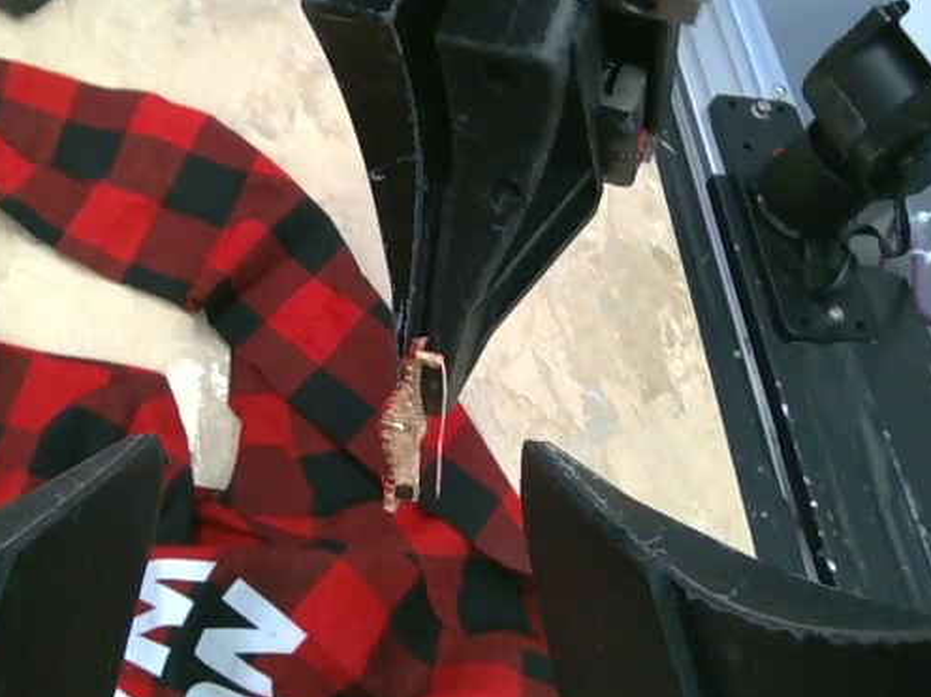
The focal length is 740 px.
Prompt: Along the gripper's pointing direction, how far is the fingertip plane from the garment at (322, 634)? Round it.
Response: 2 cm

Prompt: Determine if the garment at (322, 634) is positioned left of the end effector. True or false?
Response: true

